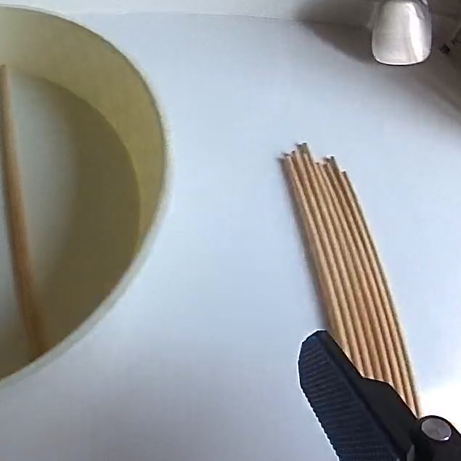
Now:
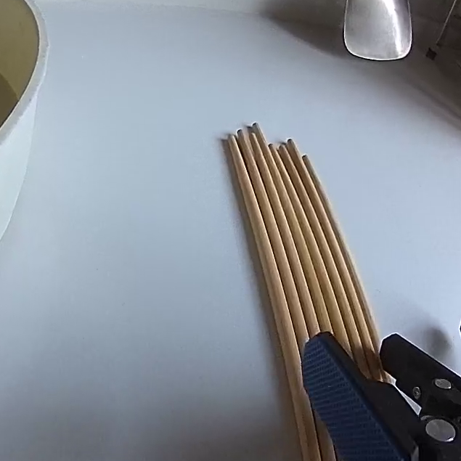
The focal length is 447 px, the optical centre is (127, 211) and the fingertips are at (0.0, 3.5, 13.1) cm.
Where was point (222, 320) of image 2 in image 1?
[285, 332]
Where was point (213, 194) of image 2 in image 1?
[277, 214]
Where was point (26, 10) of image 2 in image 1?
[120, 56]
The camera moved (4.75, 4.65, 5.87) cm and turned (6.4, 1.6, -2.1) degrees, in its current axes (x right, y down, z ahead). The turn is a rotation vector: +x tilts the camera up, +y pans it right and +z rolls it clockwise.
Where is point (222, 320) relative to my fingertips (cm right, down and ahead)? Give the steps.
In image 1: (285, 332)
Lens distortion: too large to triangulate
Estimated depth ≈ 19.4 cm
Right of the camera ≈ 4.3 cm
Down from the camera ≈ 4.9 cm
From the fingertips = (right, down, depth) - fingertips = (4.3, 4.9, 19.4) - (0.0, 3.5, 13.1) = (4.3, 1.4, 6.3) cm
Would the fingertips close on that exact spot? no
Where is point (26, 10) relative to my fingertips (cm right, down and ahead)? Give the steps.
In image 1: (120, 56)
Lens distortion: too large to triangulate
Estimated depth ≈ 20.5 cm
Right of the camera ≈ -5.1 cm
Down from the camera ≈ -10.2 cm
From the fingertips = (right, down, depth) - fingertips = (-5.1, -10.2, 20.5) - (0.0, 3.5, 13.1) = (-5.1, -13.7, 7.4) cm
Would the fingertips close on that exact spot? no
